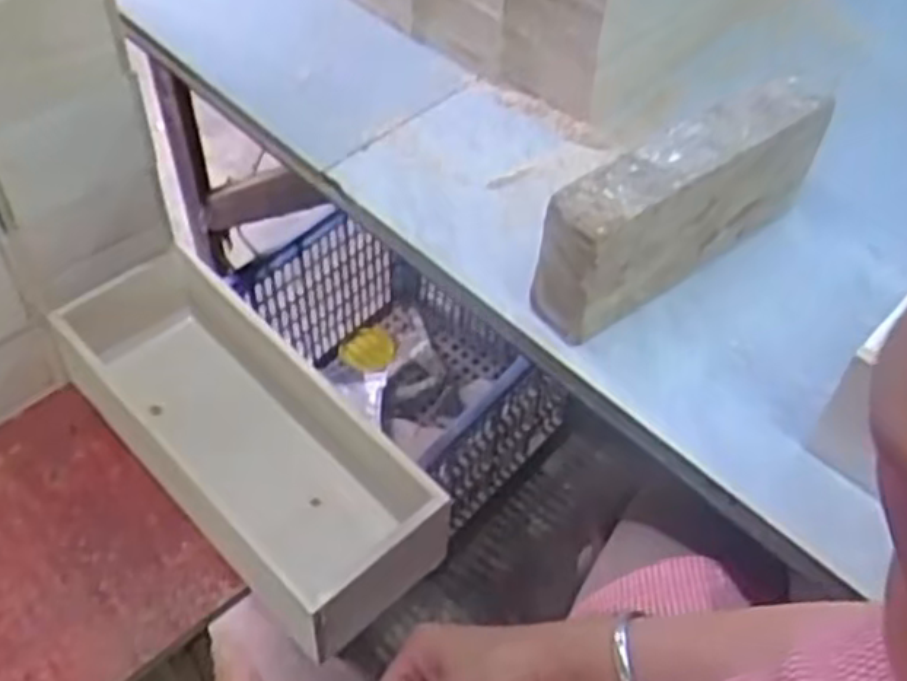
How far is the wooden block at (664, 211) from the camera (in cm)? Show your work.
Endpoints: (530, 291), (834, 100)
Physical span ≈ 22.3 cm
Apparent span = √((834 - 530)² + (291 - 100)²) = 359 px
Focal length ≈ 1010 px
Depth = focal length × physical span / apparent span = 1010 × 22.3 / 359 = 62.7 cm
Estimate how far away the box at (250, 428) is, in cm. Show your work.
Endpoints: (118, 277), (398, 600)
Physical span ≈ 33.4 cm
Apparent span = √((398 - 118)² + (600 - 277)²) = 427 px
Depth = focal length × physical span / apparent span = 1010 × 33.4 / 427 = 79.0 cm
